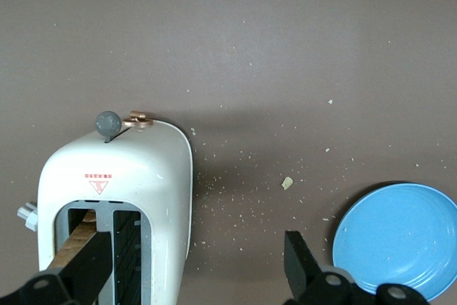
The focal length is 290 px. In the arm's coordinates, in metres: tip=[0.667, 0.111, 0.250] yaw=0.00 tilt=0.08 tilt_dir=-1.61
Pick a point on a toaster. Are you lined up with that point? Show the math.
Toaster: pixel (127, 175)
Where the gripper would land: (211, 139)
Gap right in the image ≈ -0.069 m
Gap up in the image ≈ 0.005 m (measured in the arm's xy plane; from this camera angle, the point appears below the landing spot)
Image right, in the arm's axes = (cos(yaw), sin(yaw)) = (cos(0.00), sin(0.00)) = (1.000, 0.000)
Image up, in the arm's axes = (-sin(yaw), cos(yaw)) = (0.000, 1.000)
Move = gap right · image right + gap up · image up = -0.069 · (1.000, 0.000) + 0.005 · (0.000, 1.000) = (-0.069, 0.005) m
Target = tip + move = (0.667, 0.111) + (-0.069, 0.005) = (0.598, 0.116) m
Distance to move = √((-0.069)² + 0.005²) = 0.069 m
Lined up (within 0.02 m)? 0.069 ≥ 0.02, so no
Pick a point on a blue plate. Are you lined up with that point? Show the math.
Blue plate: pixel (395, 237)
Where the gripper would land: (211, 139)
Gap right in the image ≈ 0.276 m
Gap up in the image ≈ -0.157 m
Image right, in the arm's axes = (cos(yaw), sin(yaw)) = (cos(0.00), sin(0.00)) = (1.000, 0.000)
Image up, in the arm's axes = (-sin(yaw), cos(yaw)) = (0.000, 1.000)
Move = gap right · image right + gap up · image up = 0.276 · (1.000, 0.000) + (-0.157) · (0.000, 1.000) = (0.276, -0.157) m
Target = tip + move = (0.667, 0.111) + (0.276, -0.157) = (0.943, -0.046) m
Distance to move = √(0.276² + (-0.157)²) = 0.318 m
Lined up (within 0.02 m)? 0.318 ≥ 0.02, so no
